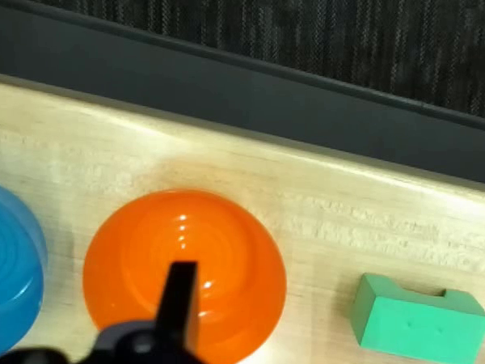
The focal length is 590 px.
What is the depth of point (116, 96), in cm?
141.0
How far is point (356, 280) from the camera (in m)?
0.40
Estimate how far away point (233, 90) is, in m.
1.41
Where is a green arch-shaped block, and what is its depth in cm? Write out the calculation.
Location: (423, 326)
Edge pixels: (413, 358), (425, 295)
Size in the image = √((425 − 413)² + (358 − 295)²) = 64 px
Physical size ≈ 4.2 cm
Depth = focal length × physical size / size in the image = 590 × 4.2 / 64 = 38.7 cm
